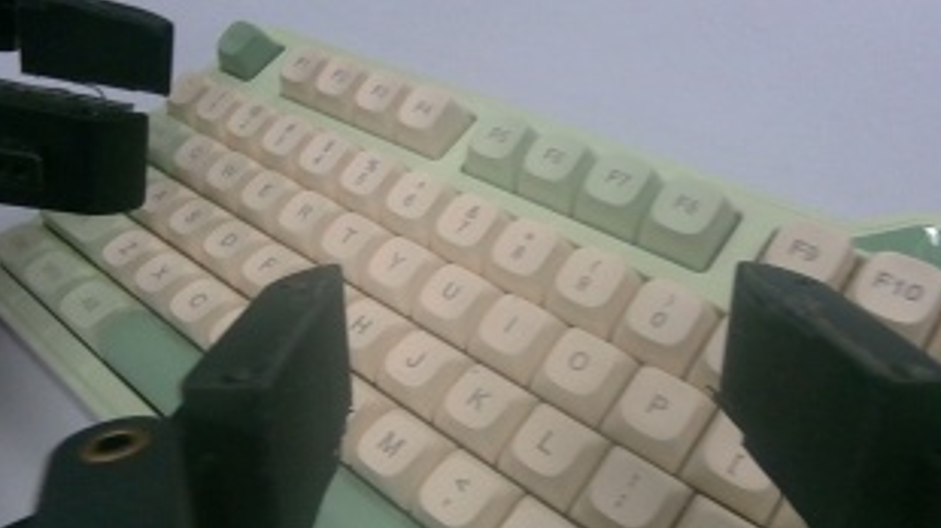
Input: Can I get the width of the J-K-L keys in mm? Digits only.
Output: 17
